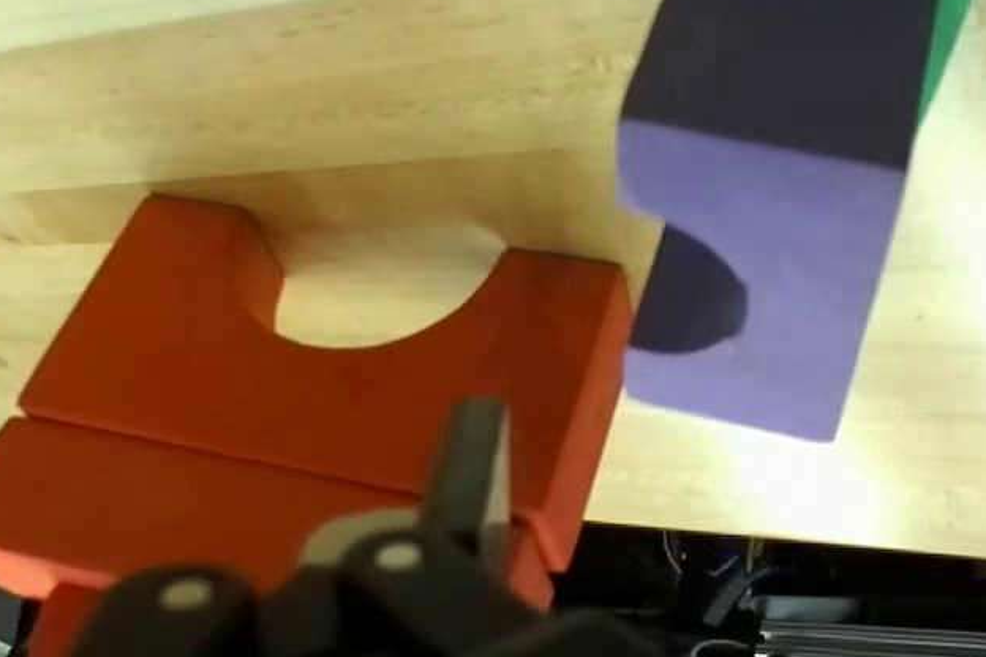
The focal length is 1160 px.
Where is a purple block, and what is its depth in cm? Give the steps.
Location: (779, 73)
Edges: (620, 160), (895, 215)
Span in the image = √((895 - 620)² + (215 - 160)²) = 280 px
Physical span ≈ 3.6 cm
Depth = focal length × physical span / span in the image = 1160 × 3.6 / 280 = 14.9 cm
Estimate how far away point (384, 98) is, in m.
0.27
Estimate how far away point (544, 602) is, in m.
0.27
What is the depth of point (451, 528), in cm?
12.2
